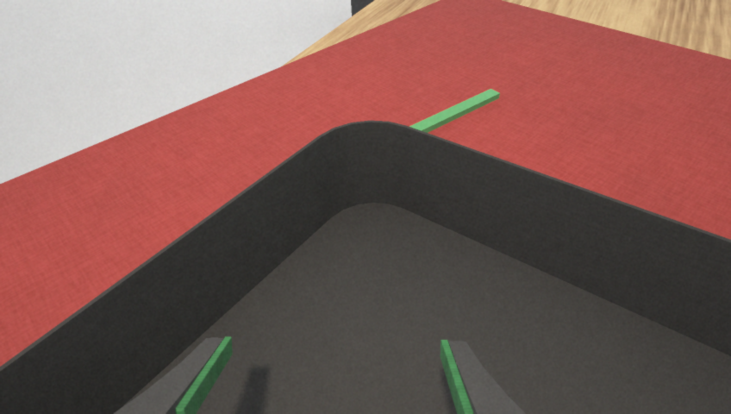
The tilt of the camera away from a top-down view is 47 degrees.
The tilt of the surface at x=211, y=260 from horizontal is 90 degrees.
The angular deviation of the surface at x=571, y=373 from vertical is 90 degrees.
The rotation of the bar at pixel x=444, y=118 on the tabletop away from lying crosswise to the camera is 37 degrees.
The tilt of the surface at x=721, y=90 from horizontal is 0 degrees.
